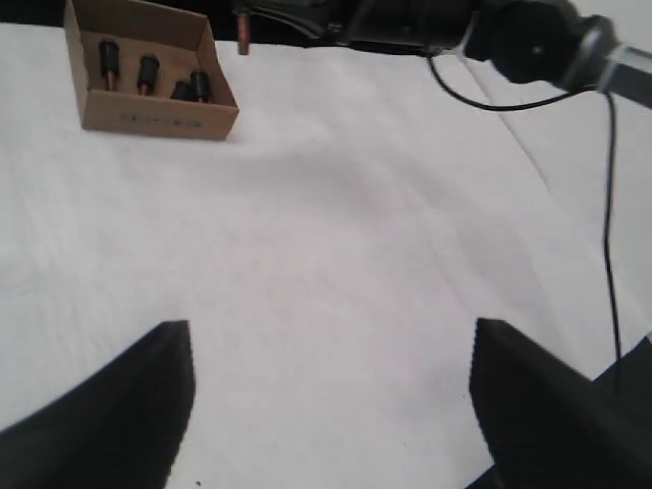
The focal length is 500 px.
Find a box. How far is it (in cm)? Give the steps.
Location: (153, 121)
Endpoints: (71, 70), (221, 70)
Size in pixels = 221 - 71 = 150 px
Actual size ≈ 15.4 cm
Distance from the camera = focal length × actual size / size in pixels = 500 × 15.4 / 150 = 51.3 cm
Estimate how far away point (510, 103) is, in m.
0.90
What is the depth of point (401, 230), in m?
0.62
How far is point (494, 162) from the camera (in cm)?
82.1
